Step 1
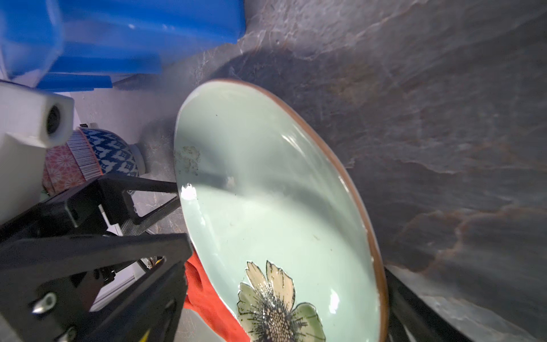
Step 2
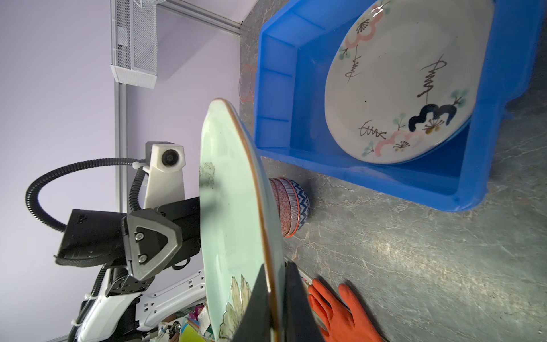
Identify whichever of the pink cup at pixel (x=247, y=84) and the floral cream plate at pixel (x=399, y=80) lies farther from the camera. The pink cup
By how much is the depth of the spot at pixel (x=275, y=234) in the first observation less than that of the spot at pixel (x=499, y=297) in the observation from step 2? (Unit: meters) 0.050 m
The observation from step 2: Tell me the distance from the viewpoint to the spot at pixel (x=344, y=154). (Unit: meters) 0.331 m
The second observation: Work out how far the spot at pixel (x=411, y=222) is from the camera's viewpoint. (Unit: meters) 0.250 m
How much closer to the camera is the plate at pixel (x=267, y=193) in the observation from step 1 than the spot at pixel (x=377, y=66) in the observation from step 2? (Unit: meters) 0.121 m
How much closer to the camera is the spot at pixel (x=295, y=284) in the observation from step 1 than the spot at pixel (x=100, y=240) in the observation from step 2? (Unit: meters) 0.111 m
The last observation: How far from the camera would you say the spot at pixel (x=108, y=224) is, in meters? 0.255 m
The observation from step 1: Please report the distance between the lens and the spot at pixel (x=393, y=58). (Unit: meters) 0.080 m
